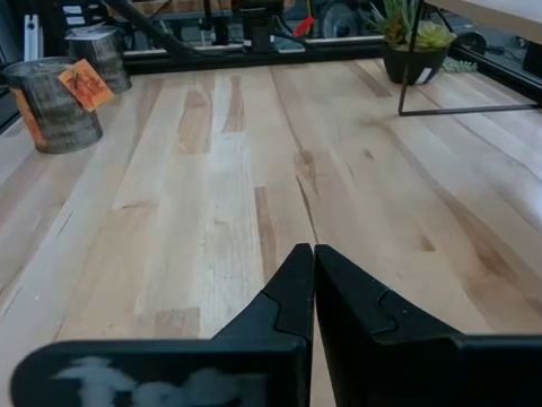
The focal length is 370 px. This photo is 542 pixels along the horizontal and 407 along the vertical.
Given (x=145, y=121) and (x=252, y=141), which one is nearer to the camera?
(x=252, y=141)

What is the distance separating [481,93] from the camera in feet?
1.734

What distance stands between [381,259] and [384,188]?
0.096 meters

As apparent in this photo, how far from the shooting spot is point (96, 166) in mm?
405

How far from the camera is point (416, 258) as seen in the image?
0.269 meters

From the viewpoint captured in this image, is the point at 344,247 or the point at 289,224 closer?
the point at 344,247

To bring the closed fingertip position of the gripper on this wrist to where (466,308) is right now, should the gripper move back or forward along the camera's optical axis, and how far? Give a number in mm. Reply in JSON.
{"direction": "forward", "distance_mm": 121}

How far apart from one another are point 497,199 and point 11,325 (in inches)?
15.30

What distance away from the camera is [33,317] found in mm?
245

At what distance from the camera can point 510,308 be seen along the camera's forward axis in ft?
0.749

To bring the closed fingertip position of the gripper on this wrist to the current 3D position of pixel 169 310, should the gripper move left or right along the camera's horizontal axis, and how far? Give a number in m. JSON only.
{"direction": "left", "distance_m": 0.081}

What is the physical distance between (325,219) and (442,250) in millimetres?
94

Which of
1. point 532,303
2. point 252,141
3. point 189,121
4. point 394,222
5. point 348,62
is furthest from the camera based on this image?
point 348,62

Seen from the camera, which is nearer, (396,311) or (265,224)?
(396,311)

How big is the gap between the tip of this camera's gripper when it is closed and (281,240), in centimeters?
18.6

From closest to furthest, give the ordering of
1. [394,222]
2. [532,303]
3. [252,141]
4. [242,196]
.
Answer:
[532,303]
[394,222]
[242,196]
[252,141]

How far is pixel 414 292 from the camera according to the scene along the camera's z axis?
0.244 meters

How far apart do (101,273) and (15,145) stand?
29.1cm

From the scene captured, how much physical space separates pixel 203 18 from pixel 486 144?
1.427m

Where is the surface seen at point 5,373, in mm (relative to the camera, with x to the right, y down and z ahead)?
(-152, 97, 214)

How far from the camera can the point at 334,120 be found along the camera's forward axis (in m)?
0.473

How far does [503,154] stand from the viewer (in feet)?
1.263

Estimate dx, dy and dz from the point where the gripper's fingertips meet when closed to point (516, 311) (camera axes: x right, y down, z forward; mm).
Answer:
(142, 51, 117)

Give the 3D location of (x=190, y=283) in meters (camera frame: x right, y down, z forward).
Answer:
(-0.057, 0.056, 0.263)

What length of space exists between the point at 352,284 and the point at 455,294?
199 millimetres

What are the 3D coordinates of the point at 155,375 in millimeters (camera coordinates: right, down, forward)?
(-11, 16, 34)

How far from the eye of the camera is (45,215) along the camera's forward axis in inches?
13.28
